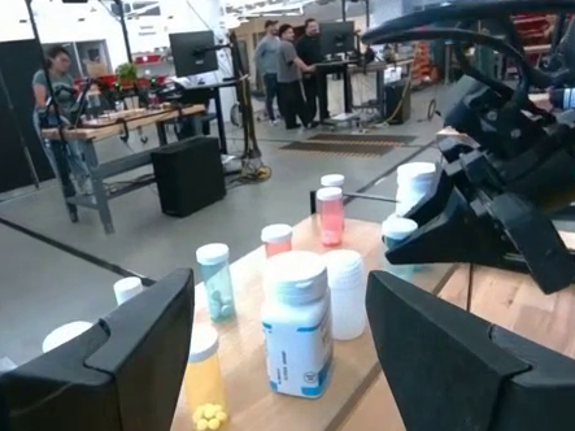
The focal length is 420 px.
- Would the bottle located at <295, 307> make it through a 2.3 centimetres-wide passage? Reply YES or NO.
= NO.
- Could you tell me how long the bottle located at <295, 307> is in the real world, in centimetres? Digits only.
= 9.0
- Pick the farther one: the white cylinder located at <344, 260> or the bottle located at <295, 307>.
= white cylinder
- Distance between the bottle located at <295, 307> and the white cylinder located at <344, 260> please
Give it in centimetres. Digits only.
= 7.3
